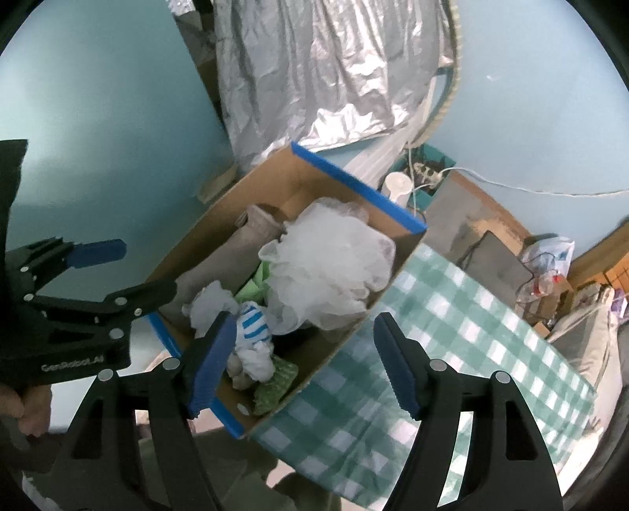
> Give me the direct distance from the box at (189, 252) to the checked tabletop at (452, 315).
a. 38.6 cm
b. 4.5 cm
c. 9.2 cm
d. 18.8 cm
a.
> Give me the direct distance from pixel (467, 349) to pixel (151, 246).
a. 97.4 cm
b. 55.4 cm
b.
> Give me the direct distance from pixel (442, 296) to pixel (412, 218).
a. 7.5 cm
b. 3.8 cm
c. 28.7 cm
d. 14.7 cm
d.
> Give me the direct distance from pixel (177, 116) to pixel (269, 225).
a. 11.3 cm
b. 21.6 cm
b.
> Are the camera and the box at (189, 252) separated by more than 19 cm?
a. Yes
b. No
a.
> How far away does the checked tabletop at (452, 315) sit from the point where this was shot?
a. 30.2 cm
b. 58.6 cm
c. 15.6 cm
a.
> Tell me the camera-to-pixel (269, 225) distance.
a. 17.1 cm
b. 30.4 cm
b.
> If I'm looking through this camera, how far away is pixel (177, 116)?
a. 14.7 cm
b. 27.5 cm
b.
